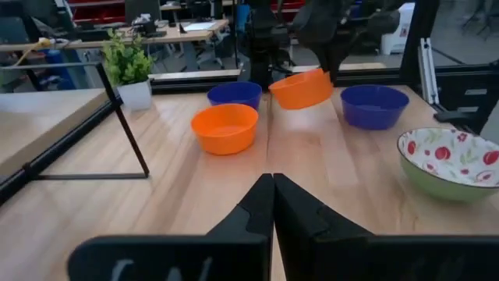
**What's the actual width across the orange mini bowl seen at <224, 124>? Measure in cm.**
11.2 centimeters

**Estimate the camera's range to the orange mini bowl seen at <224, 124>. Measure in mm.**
498 millimeters

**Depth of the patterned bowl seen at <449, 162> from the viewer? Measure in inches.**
13.5 inches

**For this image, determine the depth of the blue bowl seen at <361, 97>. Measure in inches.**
20.3 inches

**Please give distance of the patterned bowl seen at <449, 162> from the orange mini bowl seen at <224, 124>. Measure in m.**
0.366 meters

